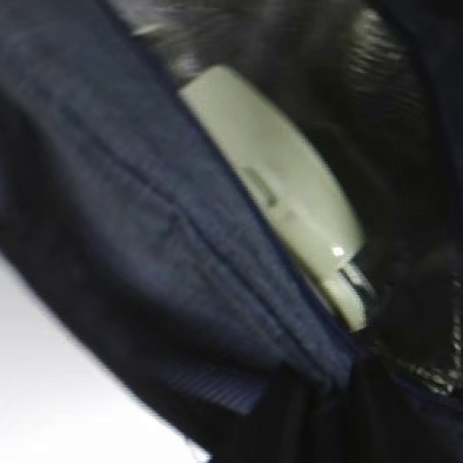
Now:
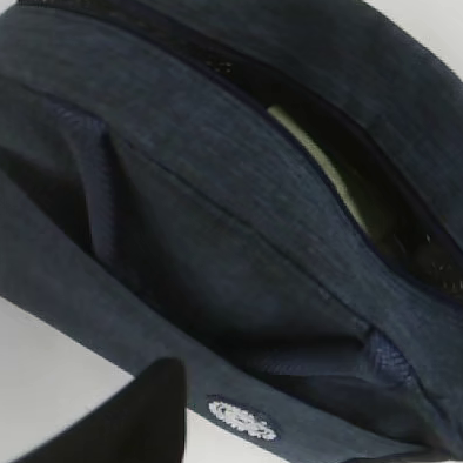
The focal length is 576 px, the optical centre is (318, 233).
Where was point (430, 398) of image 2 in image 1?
moved
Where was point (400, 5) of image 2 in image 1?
out of view
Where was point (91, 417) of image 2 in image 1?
on the gripper
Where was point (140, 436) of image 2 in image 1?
on the gripper
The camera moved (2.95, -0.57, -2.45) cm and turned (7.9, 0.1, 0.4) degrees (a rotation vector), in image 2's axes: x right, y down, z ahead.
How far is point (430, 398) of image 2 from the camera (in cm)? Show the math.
Same point in image 1: it moved, so can't triangulate
Depth by eye: about 17.6 cm
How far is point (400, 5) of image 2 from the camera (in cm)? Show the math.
Same point in image 1: out of view, so can't triangulate
Depth by eye: about 46.1 cm
